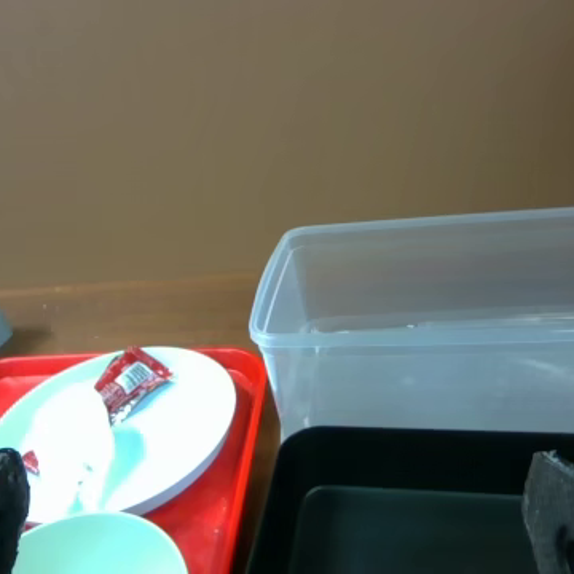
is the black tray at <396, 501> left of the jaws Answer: No.
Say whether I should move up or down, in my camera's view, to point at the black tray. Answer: Shift down.
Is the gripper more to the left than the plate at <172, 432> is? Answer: No.
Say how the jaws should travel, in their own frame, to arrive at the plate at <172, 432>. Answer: It's 7.7 cm left, 18.7 cm down and 23.0 cm forward.
